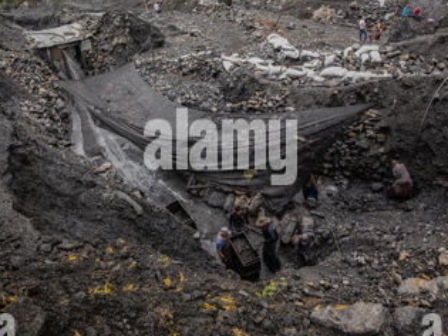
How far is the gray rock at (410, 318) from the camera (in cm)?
349.6
